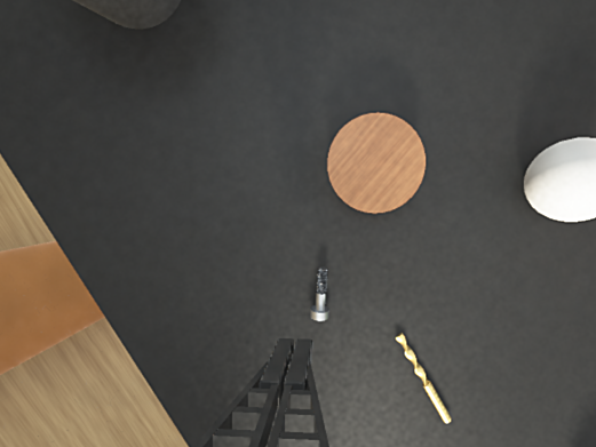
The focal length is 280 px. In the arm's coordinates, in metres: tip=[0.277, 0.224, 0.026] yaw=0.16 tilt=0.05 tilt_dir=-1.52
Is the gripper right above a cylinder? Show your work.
Cylinder: pixel (376, 162)
Spot straight below the gripper: (307, 305)
Error right in the picture ≈ 0.036 m
Error up in the picture ≈ 0.085 m
Picture right, in the arm's axes = (cos(yaw), sin(yaw)) = (cos(0.16), sin(0.16)) = (0.987, 0.159)
Picture up, in the arm's axes = (-sin(yaw), cos(yaw)) = (-0.159, 0.987)
Move = error right · picture right + error up · picture up = 0.036 · (0.987, 0.159) + 0.085 · (-0.159, 0.987) = (0.022, 0.090) m
Goal = tip + move = (0.277, 0.224) + (0.022, 0.090) = (0.299, 0.314) m
Length of the move = √(0.022² + 0.090²) = 0.093 m
Lined up (within 0.02 m)? 0.093 ≥ 0.02, so no
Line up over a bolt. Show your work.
Bolt: pixel (320, 309)
Spot straight below the gripper: (307, 305)
Error right in the picture ≈ 0.009 m
Error up in the picture ≈ 0.002 m
Picture right, in the arm's axes = (cos(yaw), sin(yaw)) = (cos(0.16), sin(0.16)) = (0.987, 0.159)
Picture up, in the arm's axes = (-sin(yaw), cos(yaw)) = (-0.159, 0.987)
Move = error right · picture right + error up · picture up = 0.009 · (0.987, 0.159) + 0.002 · (-0.159, 0.987) = (0.009, 0.003) m
Goal = tip + move = (0.277, 0.224) + (0.009, 0.003) = (0.286, 0.227) m
Length of the move = √(0.009² + 0.003²) = 0.009 m
Lined up already (within 0.02 m)? 0.009 < 0.02, so yes
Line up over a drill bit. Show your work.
Drill bit: pixel (424, 380)
Spot straight below the gripper: (307, 305)
Error right in the picture ≈ 0.075 m
Error up in the picture ≈ -0.044 m
Picture right, in the arm's axes = (cos(yaw), sin(yaw)) = (cos(0.16), sin(0.16)) = (0.987, 0.159)
Picture up, in the arm's axes = (-sin(yaw), cos(yaw)) = (-0.159, 0.987)
Move = error right · picture right + error up · picture up = 0.075 · (0.987, 0.159) + (-0.044) · (-0.159, 0.987) = (0.081, -0.032) m
Goal = tip + move = (0.277, 0.224) + (0.081, -0.032) = (0.358, 0.192) m
Length of the move = √(0.081² + (-0.032)²) = 0.087 m
Lined up already (within 0.02 m)? 0.087 ≥ 0.02, so no
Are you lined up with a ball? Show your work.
Ball: pixel (578, 180)
Spot straight below the gripper: (307, 305)
Error right in the picture ≈ 0.122 m
Error up in the picture ≈ 0.079 m
Picture right, in the arm's axes = (cos(yaw), sin(yaw)) = (cos(0.16), sin(0.16)) = (0.987, 0.159)
Picture up, in the arm's axes = (-sin(yaw), cos(yaw)) = (-0.159, 0.987)
Move = error right · picture right + error up · picture up = 0.122 · (0.987, 0.159) + 0.079 · (-0.159, 0.987) = (0.108, 0.097) m
Goal = tip + move = (0.277, 0.224) + (0.108, 0.097) = (0.385, 0.321) m
Length of the move = √(0.108² + 0.097²) = 0.145 m
Lined up (within 0.02 m)? 0.145 ≥ 0.02, so no
